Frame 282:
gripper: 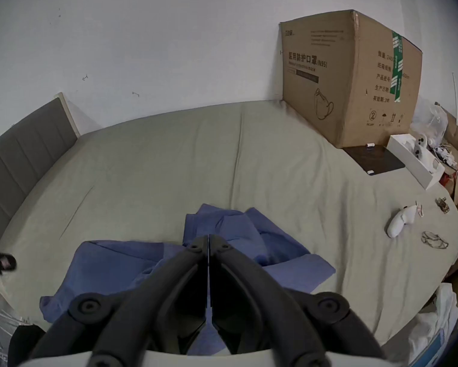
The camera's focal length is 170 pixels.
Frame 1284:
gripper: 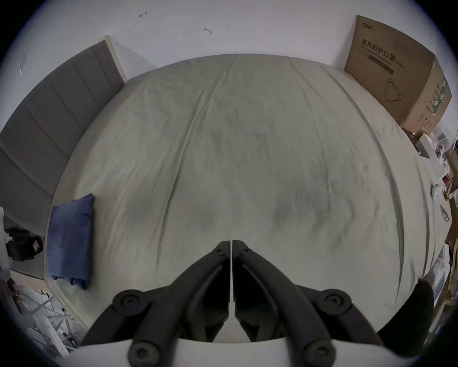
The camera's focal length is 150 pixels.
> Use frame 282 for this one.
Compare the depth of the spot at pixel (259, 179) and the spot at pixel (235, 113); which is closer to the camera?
The spot at pixel (259, 179)
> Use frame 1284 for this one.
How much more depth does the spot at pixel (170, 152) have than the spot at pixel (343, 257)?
0.110 m
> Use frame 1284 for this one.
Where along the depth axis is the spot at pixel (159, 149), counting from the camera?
0.273 m
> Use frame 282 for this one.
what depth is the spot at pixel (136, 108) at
0.908 m
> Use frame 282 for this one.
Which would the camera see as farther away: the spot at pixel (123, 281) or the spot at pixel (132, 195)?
The spot at pixel (132, 195)
